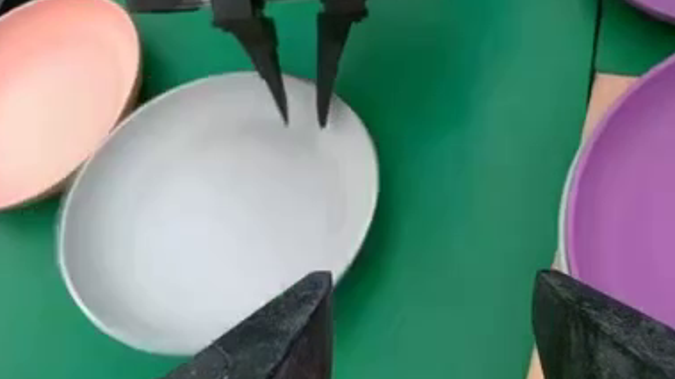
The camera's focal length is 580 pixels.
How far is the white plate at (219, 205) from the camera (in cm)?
36.2
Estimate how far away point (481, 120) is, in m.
0.365
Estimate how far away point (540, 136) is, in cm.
35.0
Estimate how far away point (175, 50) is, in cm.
45.6
